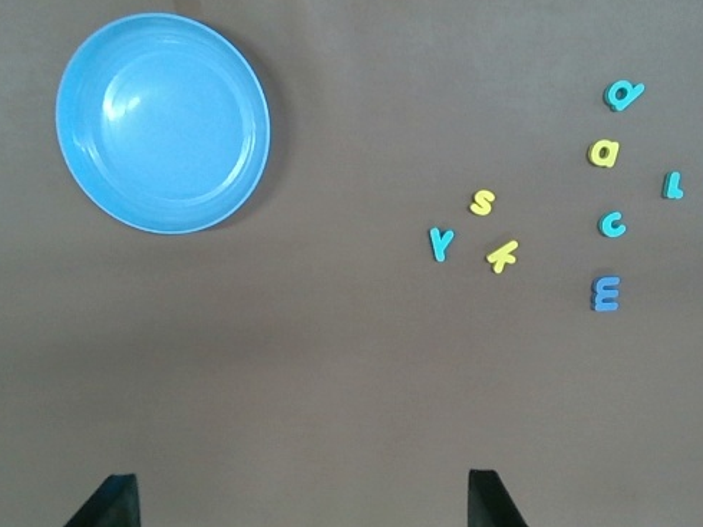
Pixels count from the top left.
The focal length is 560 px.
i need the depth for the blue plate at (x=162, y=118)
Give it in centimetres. 52.7
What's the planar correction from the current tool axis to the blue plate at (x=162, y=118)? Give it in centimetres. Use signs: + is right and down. -16.1, -17.6
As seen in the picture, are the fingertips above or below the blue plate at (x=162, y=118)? below
